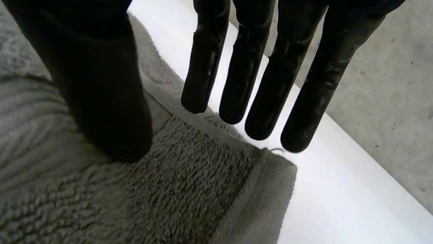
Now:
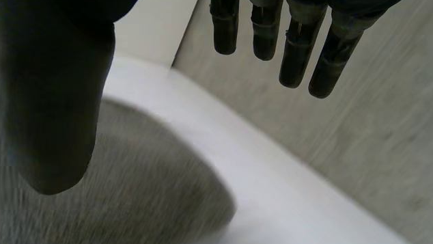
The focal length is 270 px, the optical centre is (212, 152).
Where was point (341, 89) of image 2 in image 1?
out of view
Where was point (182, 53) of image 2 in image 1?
out of view
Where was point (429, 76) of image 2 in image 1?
out of view
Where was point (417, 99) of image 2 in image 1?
out of view
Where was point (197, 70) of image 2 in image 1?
out of view
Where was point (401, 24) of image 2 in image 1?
out of view
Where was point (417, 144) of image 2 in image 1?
out of view
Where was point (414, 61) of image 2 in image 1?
out of view
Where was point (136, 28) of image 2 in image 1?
out of view
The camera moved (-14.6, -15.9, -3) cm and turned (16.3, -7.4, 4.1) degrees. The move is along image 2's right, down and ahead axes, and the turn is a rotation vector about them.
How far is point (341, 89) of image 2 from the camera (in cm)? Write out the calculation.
Match in image 1: out of view, so can't triangulate
Depth by eye ~ 58.8 cm
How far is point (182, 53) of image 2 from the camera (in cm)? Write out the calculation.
Match in image 1: out of view, so can't triangulate
Depth by eye ~ 90.3 cm
